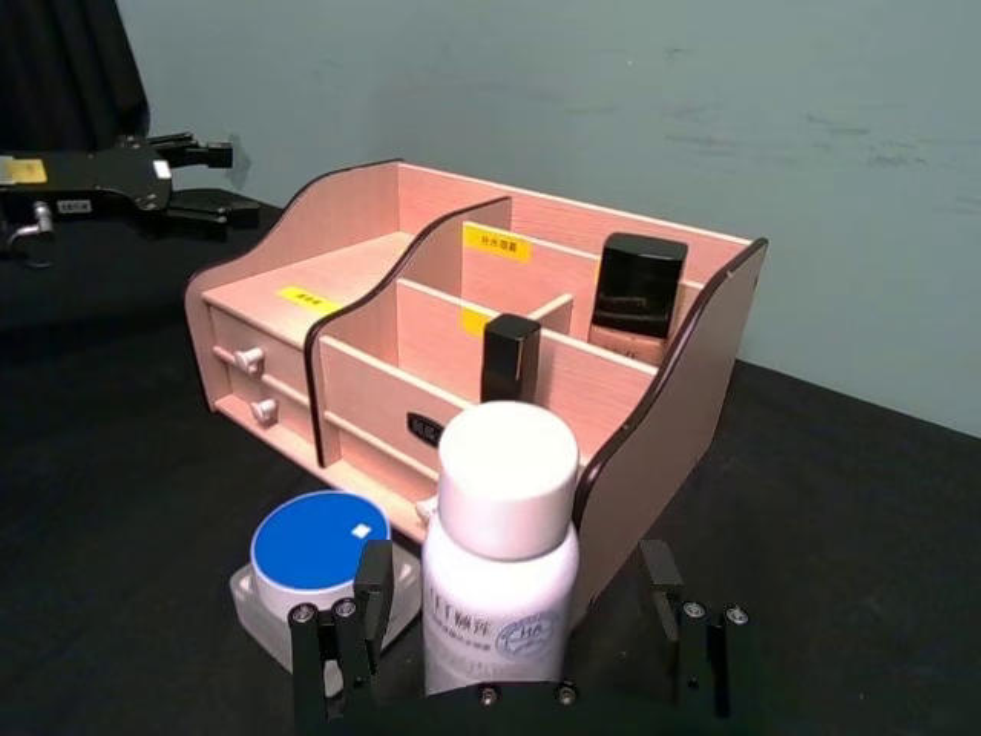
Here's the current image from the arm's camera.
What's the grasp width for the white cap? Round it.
3 cm

